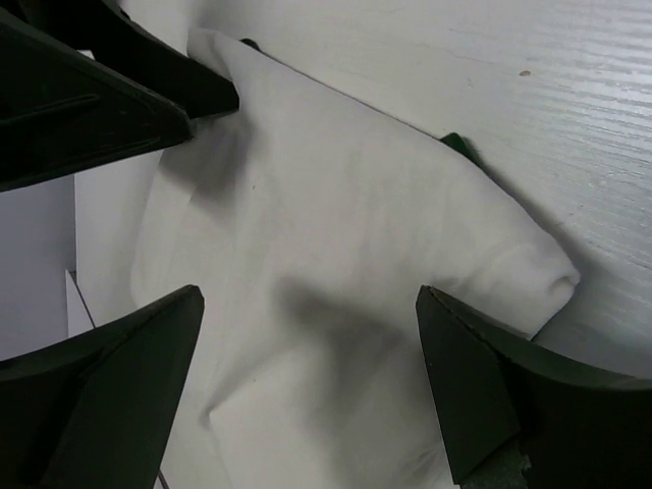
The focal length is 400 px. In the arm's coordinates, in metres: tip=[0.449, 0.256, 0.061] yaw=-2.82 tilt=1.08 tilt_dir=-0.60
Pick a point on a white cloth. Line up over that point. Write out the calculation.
White cloth: pixel (309, 211)
Where the gripper would land: (364, 285)
Error right in the image ≈ -0.035 m
Error up in the image ≈ 0.030 m
Image right, in the arm's axes = (cos(yaw), sin(yaw)) = (cos(-2.82), sin(-2.82)) = (-0.949, -0.316)
Image up, in the arm's axes = (-sin(yaw), cos(yaw)) = (0.316, -0.949)
Move = error right × image right + error up × image up = -0.035 × (-0.949, -0.316) + 0.030 × (0.316, -0.949) = (0.043, -0.017) m
New position = tip + move = (0.449, 0.256) + (0.043, -0.017) = (0.492, 0.239) m
Length of the move = √(0.043² + (-0.017)²) = 0.046 m
Lined up before the move (within 0.02 m)? 0.046 ≥ 0.02, so no
